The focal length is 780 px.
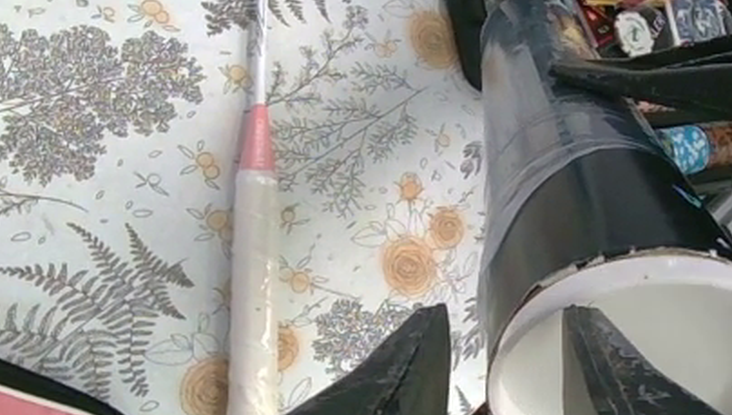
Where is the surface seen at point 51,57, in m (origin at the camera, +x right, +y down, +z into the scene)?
(-0.167, -0.082, 0.465)

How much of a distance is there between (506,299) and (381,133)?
15.17 inches

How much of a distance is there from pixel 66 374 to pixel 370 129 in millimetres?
235

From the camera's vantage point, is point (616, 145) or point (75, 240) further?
point (75, 240)

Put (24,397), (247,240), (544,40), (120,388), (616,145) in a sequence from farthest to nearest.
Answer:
(247,240) > (120,388) > (24,397) > (544,40) > (616,145)

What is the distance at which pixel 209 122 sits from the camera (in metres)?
0.494

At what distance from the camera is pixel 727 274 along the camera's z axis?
0.139 m

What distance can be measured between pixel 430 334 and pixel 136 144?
1.255ft

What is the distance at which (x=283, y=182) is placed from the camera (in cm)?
50.6

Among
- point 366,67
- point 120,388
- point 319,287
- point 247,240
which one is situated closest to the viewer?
point 120,388

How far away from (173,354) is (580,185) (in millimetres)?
328

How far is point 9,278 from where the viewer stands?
1.417ft

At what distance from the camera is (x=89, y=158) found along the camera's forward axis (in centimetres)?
46.1

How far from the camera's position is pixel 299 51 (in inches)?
20.92

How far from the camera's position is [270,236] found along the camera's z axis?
47.5 cm

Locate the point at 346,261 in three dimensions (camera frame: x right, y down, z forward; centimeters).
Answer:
(-1.0, 3.5, 51.2)

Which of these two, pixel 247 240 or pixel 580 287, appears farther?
pixel 247 240

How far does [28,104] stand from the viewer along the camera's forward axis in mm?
455

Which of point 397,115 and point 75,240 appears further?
point 397,115

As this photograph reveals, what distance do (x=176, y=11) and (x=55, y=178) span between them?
125 mm

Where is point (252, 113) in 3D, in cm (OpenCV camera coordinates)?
(-6.5, -5.7, 49.5)

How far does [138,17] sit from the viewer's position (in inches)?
19.31

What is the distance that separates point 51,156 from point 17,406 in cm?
13.1
